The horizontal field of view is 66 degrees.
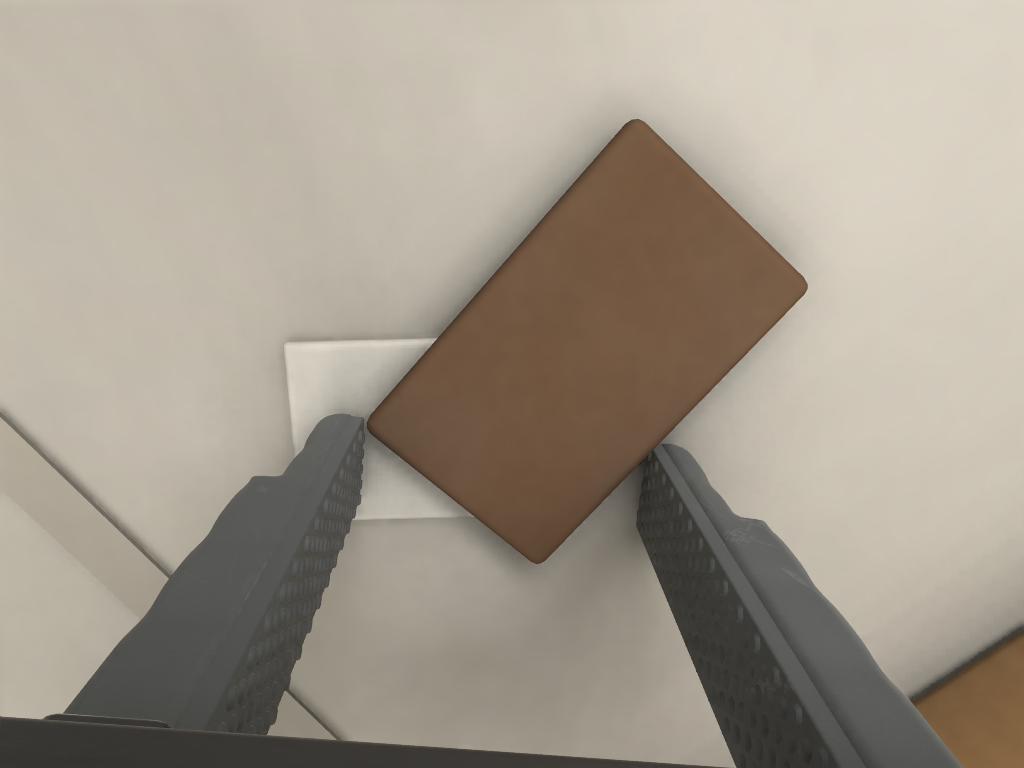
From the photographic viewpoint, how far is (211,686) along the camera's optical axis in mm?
95

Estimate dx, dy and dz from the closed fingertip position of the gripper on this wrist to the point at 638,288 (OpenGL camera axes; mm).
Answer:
(33, 46, 20)

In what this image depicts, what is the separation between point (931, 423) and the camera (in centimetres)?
21.3

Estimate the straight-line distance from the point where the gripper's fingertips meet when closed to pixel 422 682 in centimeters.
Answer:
7.2

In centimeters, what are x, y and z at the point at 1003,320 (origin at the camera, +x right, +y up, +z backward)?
(12.9, 1.7, -20.6)

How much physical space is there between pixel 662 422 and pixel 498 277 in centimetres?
5.5

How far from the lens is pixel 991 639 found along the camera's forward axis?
23.1 centimetres

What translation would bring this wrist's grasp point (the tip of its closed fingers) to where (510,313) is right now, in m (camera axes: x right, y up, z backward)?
(0.002, 0.040, 0.019)

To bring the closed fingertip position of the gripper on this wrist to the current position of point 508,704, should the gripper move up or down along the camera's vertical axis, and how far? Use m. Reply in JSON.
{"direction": "down", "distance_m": 0.072}

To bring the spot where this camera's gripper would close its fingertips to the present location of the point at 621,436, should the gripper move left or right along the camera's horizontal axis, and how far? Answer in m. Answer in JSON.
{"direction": "right", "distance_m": 0.030}

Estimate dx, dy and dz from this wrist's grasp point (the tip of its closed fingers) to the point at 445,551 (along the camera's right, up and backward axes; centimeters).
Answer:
(-1.6, -2.3, -1.2)

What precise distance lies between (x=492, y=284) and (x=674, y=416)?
0.056 meters

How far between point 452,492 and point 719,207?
9.5 centimetres

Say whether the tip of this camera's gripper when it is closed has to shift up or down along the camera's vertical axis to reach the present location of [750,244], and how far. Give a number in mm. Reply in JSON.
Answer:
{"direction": "up", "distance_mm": 56}

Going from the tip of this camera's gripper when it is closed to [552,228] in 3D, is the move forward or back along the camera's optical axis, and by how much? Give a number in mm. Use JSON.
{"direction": "back", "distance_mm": 24}

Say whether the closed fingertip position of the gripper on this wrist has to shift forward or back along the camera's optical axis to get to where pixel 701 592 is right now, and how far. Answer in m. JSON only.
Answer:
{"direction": "back", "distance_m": 0.056}

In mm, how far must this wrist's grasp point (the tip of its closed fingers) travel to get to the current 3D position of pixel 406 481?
26

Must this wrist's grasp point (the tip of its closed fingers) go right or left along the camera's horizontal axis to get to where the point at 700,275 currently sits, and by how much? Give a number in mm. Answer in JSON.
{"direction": "right", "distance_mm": 47}

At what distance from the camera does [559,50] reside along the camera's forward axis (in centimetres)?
18.6

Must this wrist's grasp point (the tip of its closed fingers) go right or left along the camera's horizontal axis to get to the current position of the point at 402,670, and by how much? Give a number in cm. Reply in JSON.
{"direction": "left", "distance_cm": 3.0}
